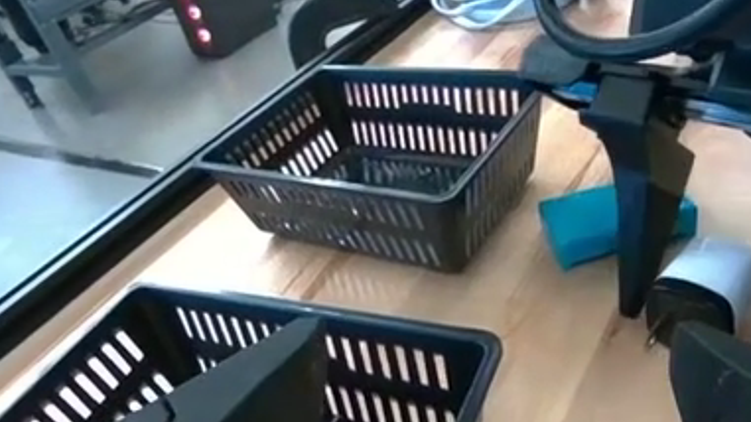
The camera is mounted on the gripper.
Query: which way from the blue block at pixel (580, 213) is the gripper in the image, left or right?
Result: Left.
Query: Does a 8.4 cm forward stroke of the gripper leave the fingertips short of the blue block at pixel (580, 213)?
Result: Yep.
